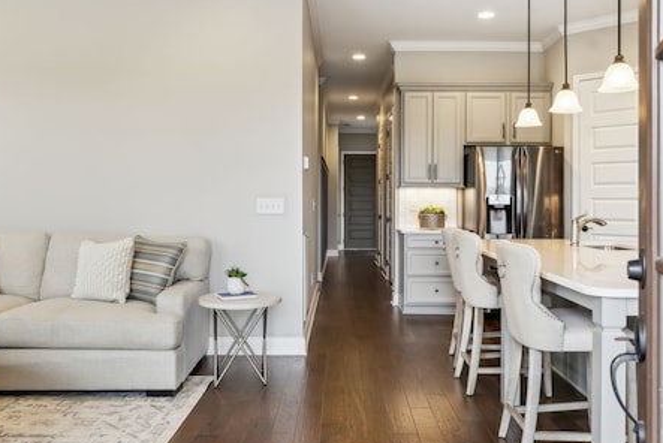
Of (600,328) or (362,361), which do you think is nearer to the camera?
(600,328)

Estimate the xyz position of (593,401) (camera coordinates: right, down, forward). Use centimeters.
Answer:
(97, 67, 206)

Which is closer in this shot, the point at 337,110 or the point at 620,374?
the point at 620,374

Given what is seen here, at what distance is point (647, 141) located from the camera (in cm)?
96

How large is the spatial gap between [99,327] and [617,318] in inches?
105

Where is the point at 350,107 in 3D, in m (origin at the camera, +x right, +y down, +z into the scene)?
(0.37, -2.15, 10.35)

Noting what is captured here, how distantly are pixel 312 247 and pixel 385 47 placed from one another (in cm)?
252

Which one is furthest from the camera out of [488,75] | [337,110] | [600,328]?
[337,110]

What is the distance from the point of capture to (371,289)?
7130mm

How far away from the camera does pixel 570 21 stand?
5170 millimetres

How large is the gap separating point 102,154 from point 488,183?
346 centimetres

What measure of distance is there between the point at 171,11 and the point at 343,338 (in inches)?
114

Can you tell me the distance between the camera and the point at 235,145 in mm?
4089

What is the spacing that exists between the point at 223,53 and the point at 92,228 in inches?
63.5

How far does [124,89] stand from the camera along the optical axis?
4.10m

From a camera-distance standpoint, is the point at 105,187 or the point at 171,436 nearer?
the point at 171,436

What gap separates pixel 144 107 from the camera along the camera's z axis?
410cm

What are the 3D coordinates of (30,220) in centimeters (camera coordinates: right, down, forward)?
(-222, -1, 413)

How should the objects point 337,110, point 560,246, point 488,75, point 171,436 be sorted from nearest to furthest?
point 171,436
point 560,246
point 488,75
point 337,110

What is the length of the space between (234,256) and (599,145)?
11.7 feet

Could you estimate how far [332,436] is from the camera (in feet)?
8.95

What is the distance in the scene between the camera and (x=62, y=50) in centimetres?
410

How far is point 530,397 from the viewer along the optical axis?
238 cm
